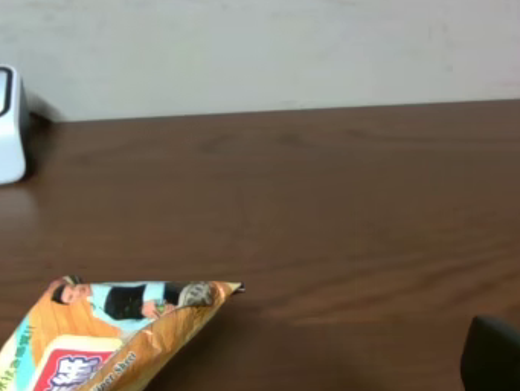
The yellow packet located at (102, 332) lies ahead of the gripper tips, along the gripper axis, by 12.8 centimetres.
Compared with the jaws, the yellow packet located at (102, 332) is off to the left.
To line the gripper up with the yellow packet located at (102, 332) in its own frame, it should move 5.3 centimetres to the left and 10.2 centimetres down.
